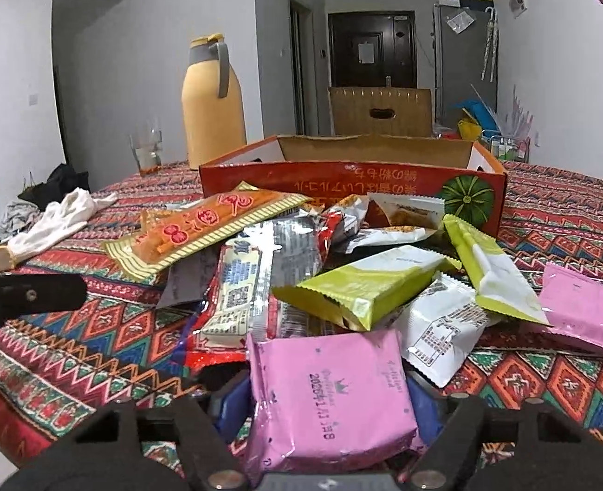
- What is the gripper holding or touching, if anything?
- A pink wrapped packet.
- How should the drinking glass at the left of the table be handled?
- It should be grasped gently and kept upright, as it may break or spill.
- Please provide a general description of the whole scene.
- A table covered with a colourful patterned cloth holds a pile of wrapped packets in front of an open cardboard box. A tall flask with a handle and a drinking glass stand farther back. Behind the table are pale walls, a chair back and a dark door.
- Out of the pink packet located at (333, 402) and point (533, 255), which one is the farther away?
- Point (533, 255).
